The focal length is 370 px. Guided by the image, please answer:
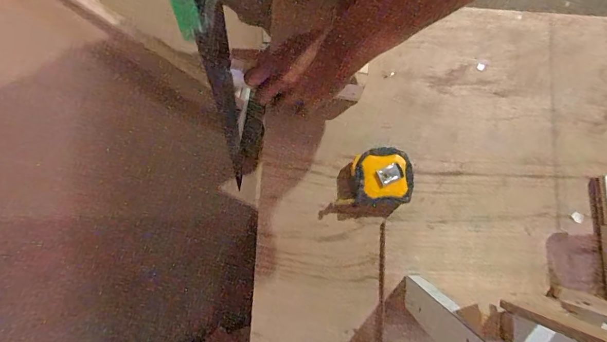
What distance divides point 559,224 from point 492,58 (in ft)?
0.866

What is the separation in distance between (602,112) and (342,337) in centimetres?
51.1

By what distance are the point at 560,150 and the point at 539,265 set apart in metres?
0.177

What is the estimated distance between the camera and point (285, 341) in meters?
0.500

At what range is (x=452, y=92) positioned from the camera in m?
0.550

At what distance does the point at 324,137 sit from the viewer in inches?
20.98

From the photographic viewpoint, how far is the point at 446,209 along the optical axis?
51.9 cm

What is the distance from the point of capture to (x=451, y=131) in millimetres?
551

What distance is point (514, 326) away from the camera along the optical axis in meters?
0.285

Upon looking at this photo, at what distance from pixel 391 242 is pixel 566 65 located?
1.318 feet

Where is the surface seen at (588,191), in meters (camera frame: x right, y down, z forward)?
(0.407, 0.030, 0.525)

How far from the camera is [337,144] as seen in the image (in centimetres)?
53.1

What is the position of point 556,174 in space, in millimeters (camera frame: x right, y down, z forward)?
(377, 5, 546)

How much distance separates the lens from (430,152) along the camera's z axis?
535 millimetres

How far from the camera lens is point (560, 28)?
0.584 metres

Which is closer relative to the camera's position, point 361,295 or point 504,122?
point 361,295

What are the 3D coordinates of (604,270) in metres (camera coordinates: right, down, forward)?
(0.417, 0.137, 0.508)

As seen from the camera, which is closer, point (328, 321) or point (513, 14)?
point (328, 321)

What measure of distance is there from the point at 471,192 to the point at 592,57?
0.304 m
